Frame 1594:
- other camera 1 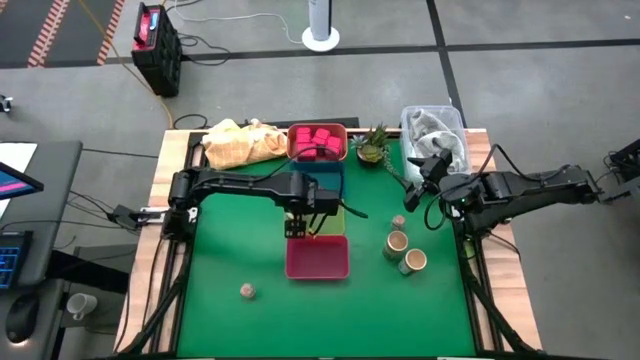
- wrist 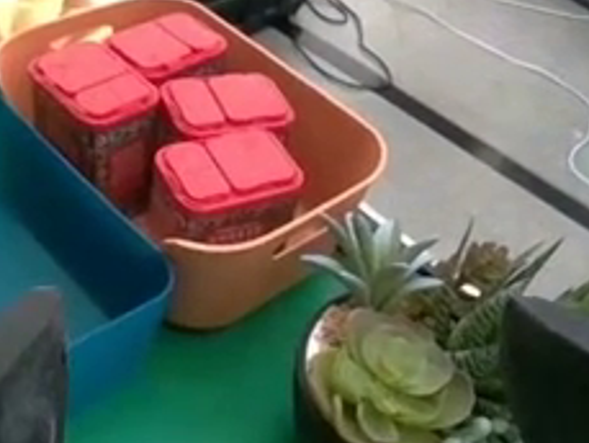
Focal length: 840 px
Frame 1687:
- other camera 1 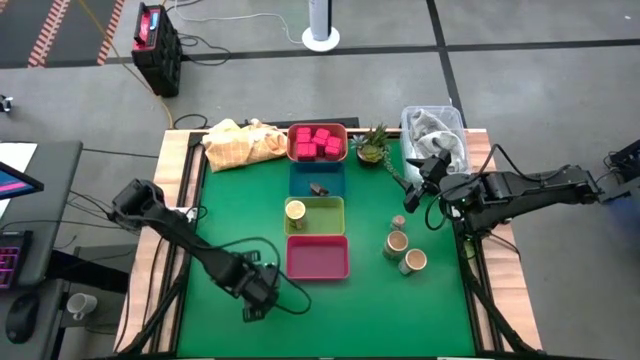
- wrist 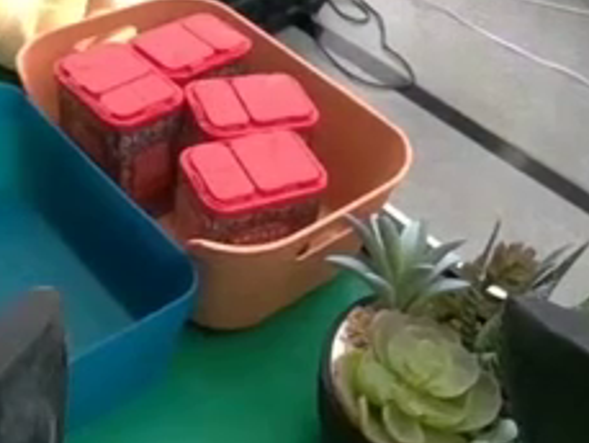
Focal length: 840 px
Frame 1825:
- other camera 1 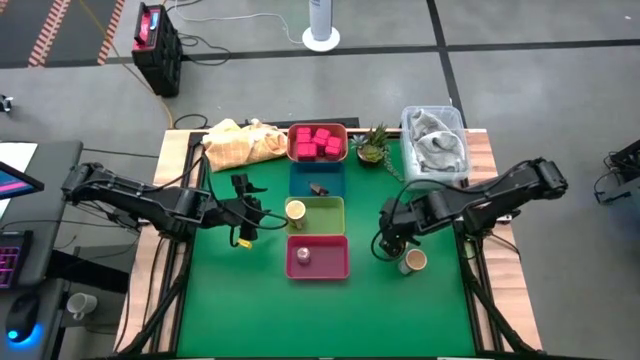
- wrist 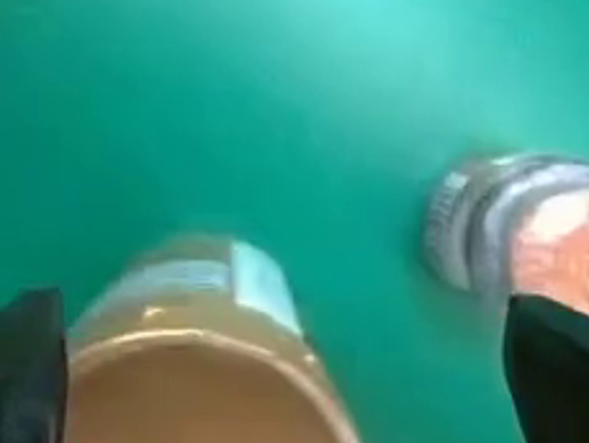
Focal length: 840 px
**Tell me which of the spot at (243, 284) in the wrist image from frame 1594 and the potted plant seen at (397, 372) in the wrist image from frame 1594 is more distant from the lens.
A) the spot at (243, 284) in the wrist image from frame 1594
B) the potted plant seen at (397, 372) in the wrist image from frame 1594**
A

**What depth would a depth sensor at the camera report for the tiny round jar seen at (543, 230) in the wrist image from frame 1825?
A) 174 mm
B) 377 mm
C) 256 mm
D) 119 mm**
A

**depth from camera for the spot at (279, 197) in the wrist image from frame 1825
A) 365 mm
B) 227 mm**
B

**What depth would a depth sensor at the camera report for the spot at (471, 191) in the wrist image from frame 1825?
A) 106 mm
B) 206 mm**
B

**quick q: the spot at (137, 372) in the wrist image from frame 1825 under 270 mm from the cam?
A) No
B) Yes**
B

